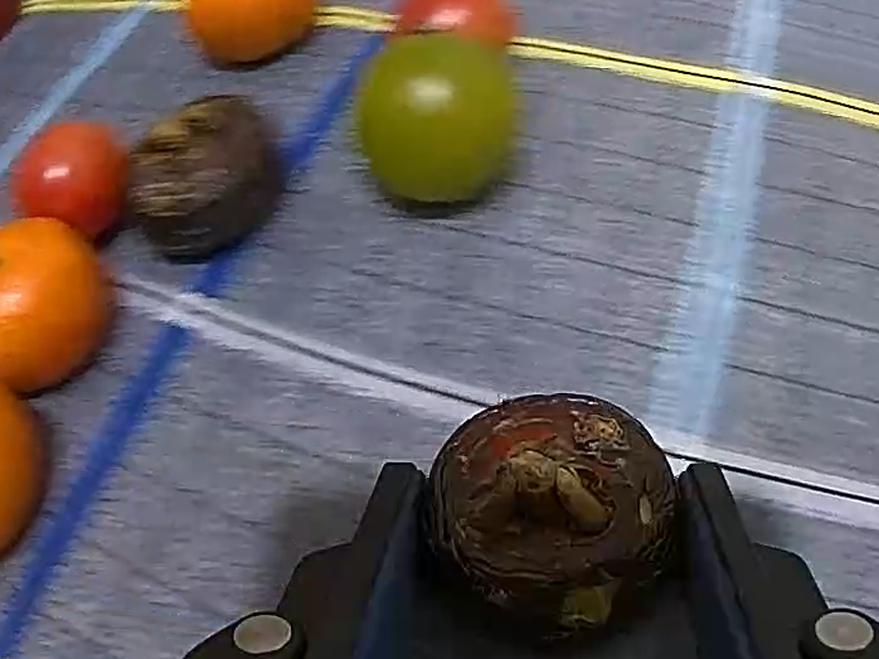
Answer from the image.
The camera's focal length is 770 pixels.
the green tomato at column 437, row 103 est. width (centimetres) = 3.2
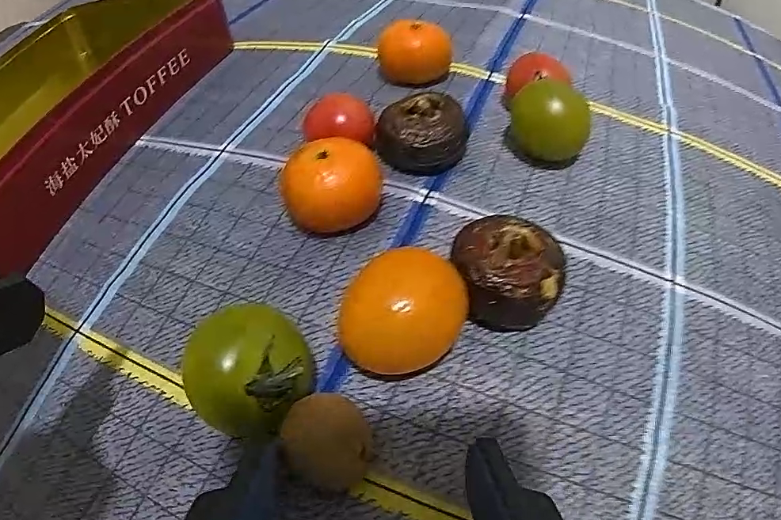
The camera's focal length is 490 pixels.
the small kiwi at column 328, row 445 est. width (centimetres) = 2.4
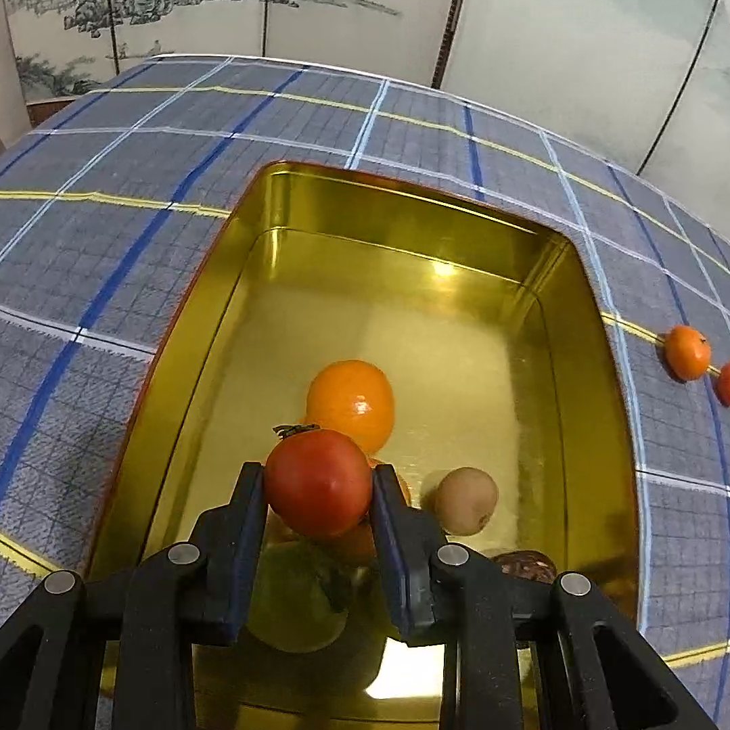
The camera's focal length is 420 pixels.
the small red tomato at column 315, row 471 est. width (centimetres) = 2.8
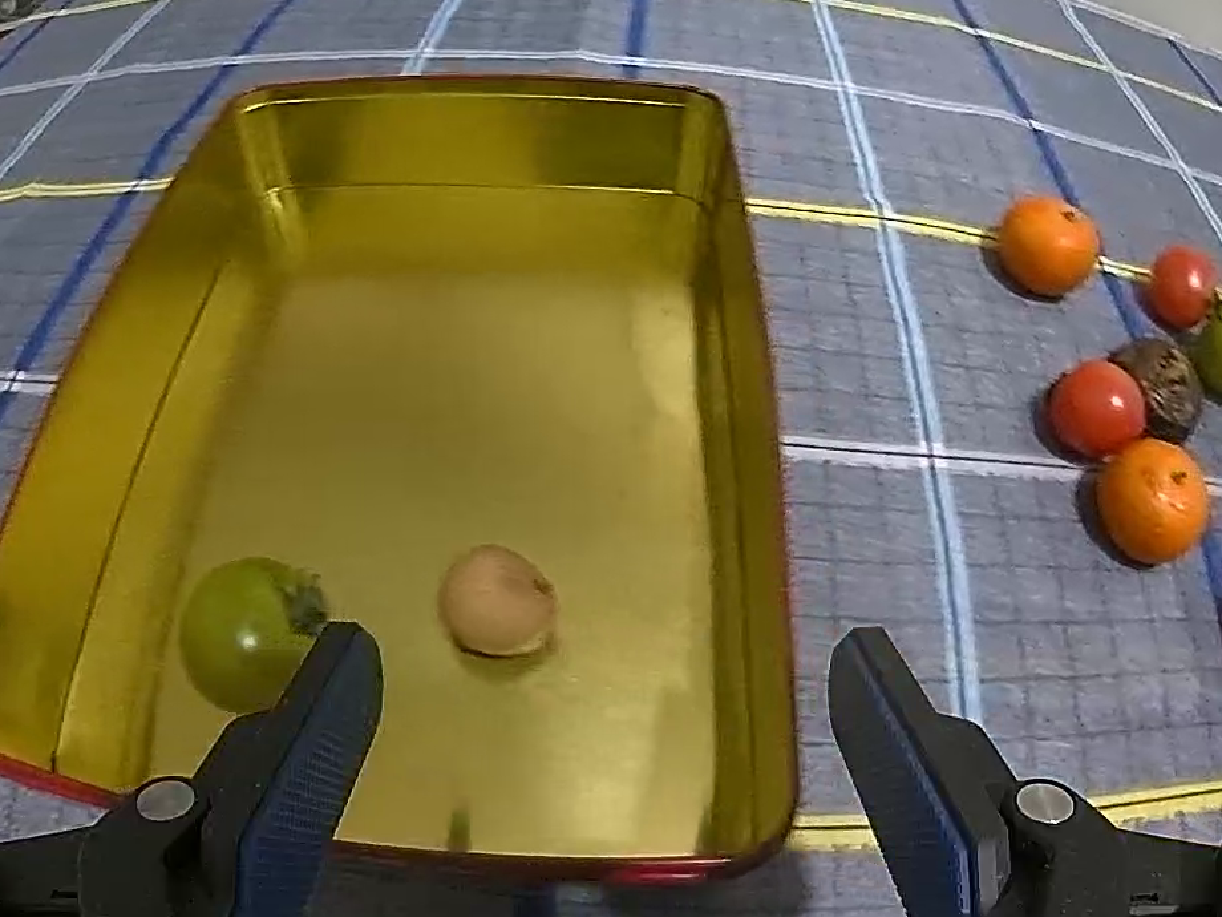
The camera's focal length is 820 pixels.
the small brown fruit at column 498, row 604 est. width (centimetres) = 2.7
